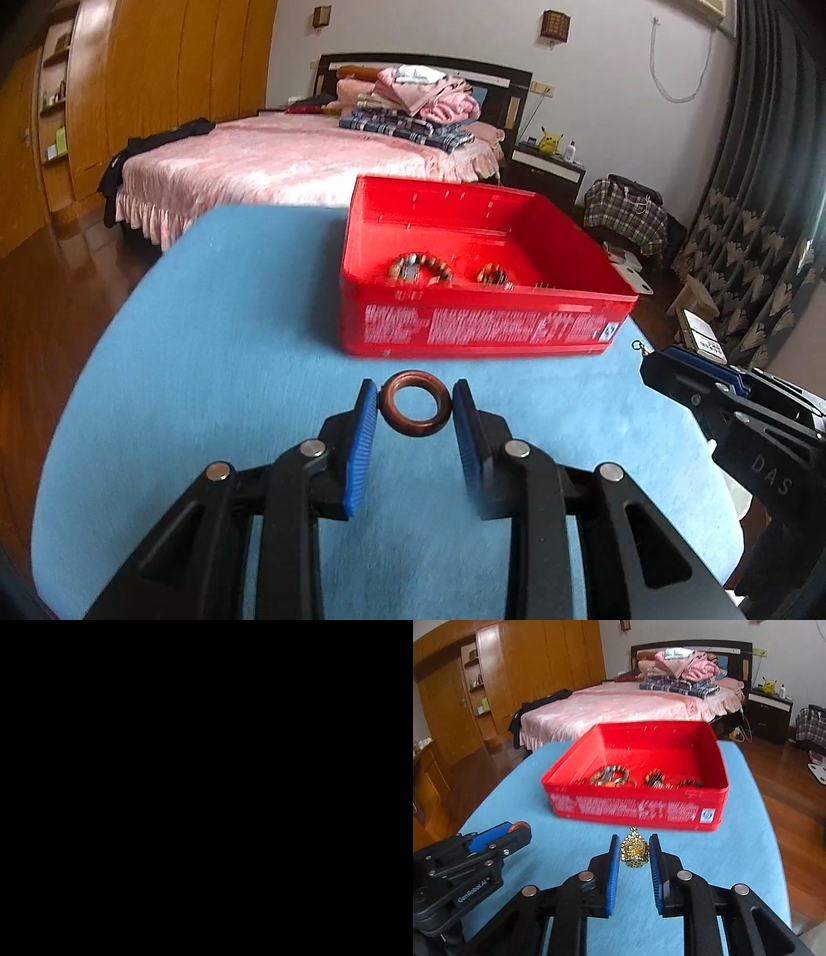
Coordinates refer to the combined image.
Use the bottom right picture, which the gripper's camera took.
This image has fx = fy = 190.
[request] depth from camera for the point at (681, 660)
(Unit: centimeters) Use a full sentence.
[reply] The distance from the camera to the point at (681, 660) is 106 centimeters.
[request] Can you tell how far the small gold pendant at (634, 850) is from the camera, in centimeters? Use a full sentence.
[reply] The depth of the small gold pendant at (634, 850) is 12 centimeters.
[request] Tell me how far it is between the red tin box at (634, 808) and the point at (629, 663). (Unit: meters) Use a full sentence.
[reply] A straight line from the red tin box at (634, 808) to the point at (629, 663) would be 3.40 meters long.
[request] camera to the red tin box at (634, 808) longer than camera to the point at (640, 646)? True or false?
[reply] false
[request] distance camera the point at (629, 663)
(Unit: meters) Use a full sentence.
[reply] The point at (629, 663) lies at roughly 2.80 meters from the camera.
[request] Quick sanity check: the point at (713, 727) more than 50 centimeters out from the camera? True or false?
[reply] true
